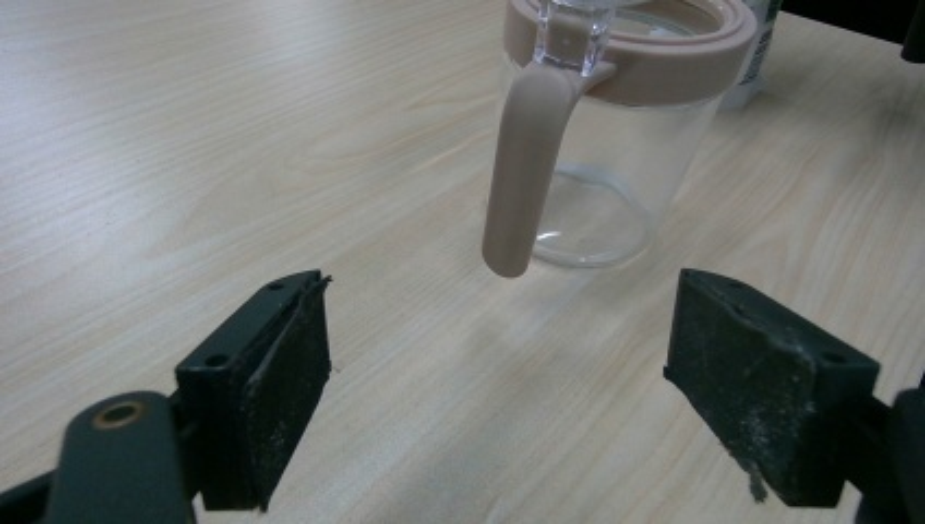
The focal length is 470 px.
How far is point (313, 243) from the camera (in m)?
0.198
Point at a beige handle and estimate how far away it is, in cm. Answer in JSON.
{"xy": [548, 88], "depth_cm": 12.2}
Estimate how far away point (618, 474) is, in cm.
14.0
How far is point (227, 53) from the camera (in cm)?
31.3
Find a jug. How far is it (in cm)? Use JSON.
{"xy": [620, 70], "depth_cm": 13.2}
